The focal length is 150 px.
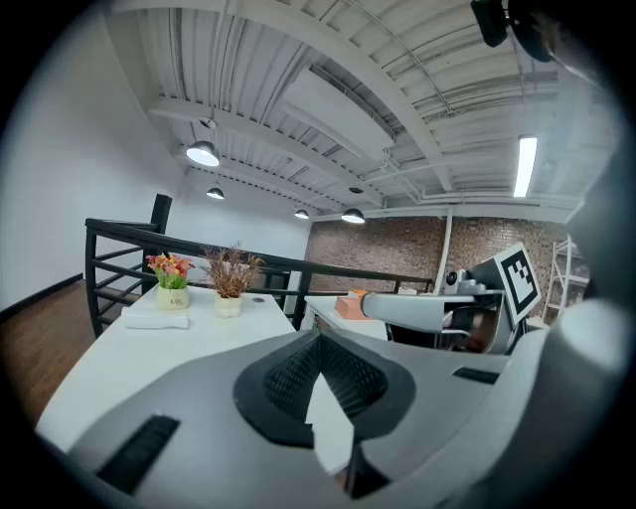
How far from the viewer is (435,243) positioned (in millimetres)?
3599

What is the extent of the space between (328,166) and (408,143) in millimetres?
2012

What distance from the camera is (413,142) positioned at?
226.0 centimetres

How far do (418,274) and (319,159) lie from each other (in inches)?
165.28

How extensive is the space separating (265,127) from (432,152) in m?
3.44

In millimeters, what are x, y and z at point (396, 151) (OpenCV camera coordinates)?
(1674, -2226, 2688)

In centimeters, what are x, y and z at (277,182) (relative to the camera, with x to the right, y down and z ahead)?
(-144.9, -251.8, 490.3)

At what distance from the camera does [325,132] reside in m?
2.26

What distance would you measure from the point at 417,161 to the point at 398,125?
1.10 meters

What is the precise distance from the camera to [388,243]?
4820 mm

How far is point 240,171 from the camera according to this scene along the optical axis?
4100 mm

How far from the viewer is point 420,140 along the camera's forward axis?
6.258 ft

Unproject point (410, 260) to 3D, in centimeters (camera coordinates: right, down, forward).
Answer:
(277.8, 21.7, 413.0)

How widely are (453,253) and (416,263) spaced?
1086 millimetres

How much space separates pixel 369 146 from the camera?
7.965ft

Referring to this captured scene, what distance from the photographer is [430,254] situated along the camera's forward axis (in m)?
3.69

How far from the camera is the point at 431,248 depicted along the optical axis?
3.68 m

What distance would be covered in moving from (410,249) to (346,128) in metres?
3.70
